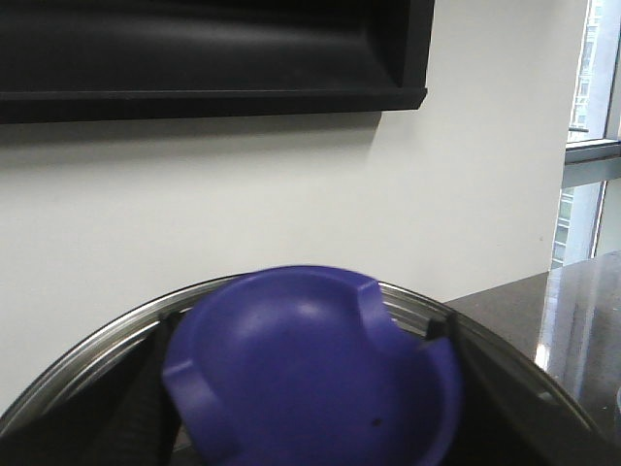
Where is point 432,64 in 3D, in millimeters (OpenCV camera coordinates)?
(149, -183, 591)

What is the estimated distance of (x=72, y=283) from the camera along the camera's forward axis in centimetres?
44.9

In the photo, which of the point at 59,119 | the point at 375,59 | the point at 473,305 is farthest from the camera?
the point at 473,305

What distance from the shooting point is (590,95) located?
4.817ft

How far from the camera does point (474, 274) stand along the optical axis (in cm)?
74.3

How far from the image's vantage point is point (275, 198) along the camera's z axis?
53.4 centimetres

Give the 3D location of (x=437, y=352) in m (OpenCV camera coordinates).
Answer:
(0.025, 0.028, 0.096)

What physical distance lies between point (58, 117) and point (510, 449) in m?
0.370

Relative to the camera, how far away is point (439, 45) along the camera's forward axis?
0.589m

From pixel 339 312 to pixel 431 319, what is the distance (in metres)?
0.021

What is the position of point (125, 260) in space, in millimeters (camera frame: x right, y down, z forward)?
(-181, 46, 469)

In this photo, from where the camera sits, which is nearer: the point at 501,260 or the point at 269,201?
the point at 269,201

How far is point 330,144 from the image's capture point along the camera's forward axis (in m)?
0.551

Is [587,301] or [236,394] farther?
[587,301]

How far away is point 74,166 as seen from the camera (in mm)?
424

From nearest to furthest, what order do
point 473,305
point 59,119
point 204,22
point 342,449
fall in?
point 342,449 < point 59,119 < point 204,22 < point 473,305

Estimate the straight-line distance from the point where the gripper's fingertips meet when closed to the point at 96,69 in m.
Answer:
0.343

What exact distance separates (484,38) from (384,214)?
260mm

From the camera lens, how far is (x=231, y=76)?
0.434 meters

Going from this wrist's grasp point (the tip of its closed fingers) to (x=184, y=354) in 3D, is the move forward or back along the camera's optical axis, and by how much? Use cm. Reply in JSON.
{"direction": "back", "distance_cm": 2.7}

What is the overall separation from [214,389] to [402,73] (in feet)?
1.496

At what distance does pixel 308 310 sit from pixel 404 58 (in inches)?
16.96

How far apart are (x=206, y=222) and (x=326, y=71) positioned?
0.652 feet

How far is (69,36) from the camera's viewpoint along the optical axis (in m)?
0.369

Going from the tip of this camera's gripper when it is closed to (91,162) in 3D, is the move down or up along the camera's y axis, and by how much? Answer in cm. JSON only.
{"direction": "up", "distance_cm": 7.9}

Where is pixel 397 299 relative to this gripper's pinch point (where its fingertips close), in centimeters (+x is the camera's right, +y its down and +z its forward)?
(3.6, 0.2, 8.1)
